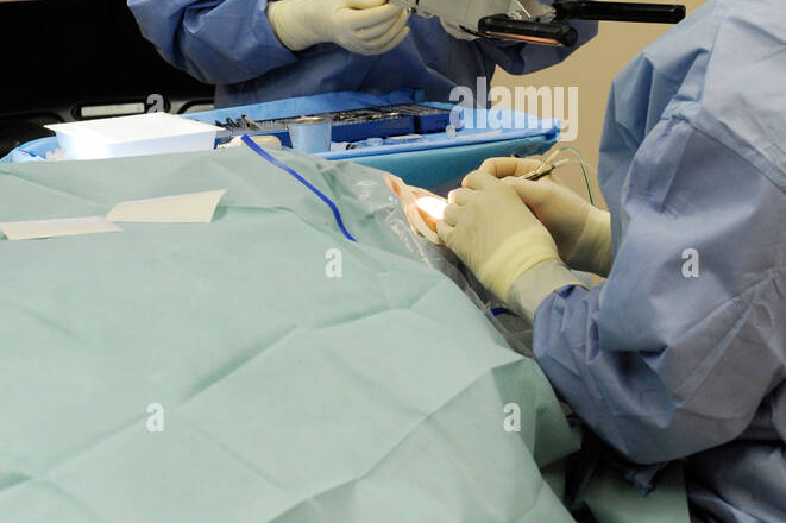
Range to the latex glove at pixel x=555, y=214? 217.7 cm
